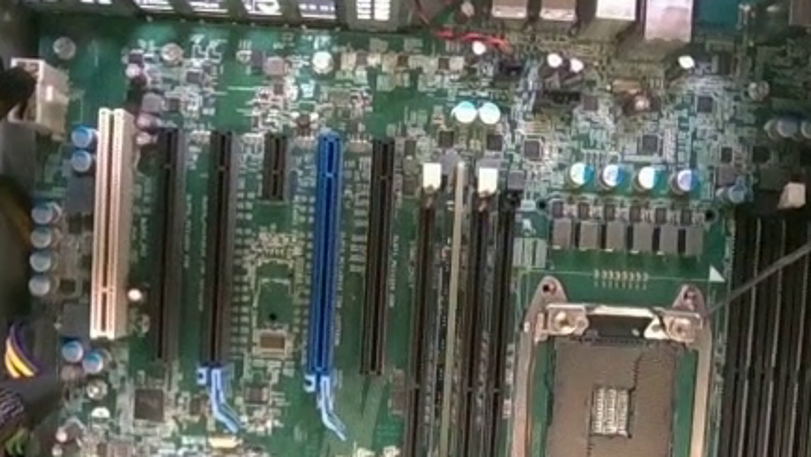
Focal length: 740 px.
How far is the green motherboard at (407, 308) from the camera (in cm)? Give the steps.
Real size ≈ 26.3 cm
Endpoints: (34, 310), (710, 307)
Apparent size = √((710 - 34)² + (310 - 307)²) = 676 px
Distance from the camera = focal length · real size / apparent size = 740 · 26.3 / 676 = 28.8 cm
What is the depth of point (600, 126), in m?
0.284
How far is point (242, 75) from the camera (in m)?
0.282
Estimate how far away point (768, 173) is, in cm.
28.3
